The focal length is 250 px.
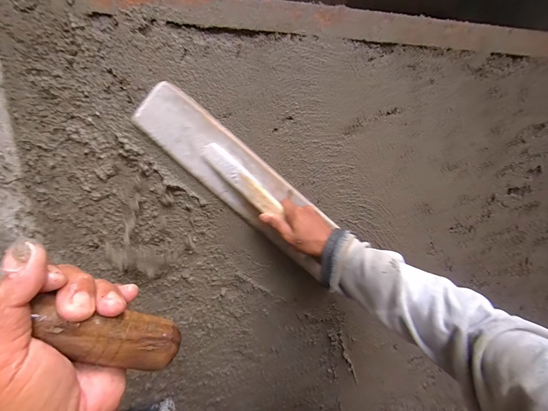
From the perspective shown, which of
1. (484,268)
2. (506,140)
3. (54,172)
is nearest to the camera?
(54,172)

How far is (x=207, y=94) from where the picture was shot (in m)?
0.399

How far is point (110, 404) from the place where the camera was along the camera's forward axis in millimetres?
158

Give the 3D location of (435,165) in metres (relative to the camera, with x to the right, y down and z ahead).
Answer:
(0.341, -0.084, 0.522)

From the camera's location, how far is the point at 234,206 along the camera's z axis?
458 millimetres

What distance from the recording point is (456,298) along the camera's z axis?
0.327 m

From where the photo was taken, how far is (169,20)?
14.12 inches

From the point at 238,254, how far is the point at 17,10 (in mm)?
479

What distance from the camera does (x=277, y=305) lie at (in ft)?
1.805

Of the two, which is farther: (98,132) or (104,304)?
(98,132)

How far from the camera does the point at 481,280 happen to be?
2.109 ft

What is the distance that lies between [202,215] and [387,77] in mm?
418

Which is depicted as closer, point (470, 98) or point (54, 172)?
point (54, 172)

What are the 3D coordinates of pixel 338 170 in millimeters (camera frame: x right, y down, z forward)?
(124, -67, 479)

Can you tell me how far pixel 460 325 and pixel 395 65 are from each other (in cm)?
42.2

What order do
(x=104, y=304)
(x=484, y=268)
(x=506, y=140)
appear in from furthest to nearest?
(x=484, y=268) → (x=506, y=140) → (x=104, y=304)

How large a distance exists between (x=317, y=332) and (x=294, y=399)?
21.5cm

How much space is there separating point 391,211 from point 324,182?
0.557ft

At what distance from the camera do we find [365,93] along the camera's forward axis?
446 millimetres

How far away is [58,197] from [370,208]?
0.566 m

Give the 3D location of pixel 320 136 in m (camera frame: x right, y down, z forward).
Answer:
(0.086, -0.127, 0.454)

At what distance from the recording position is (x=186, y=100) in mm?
389

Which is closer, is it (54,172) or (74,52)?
(74,52)
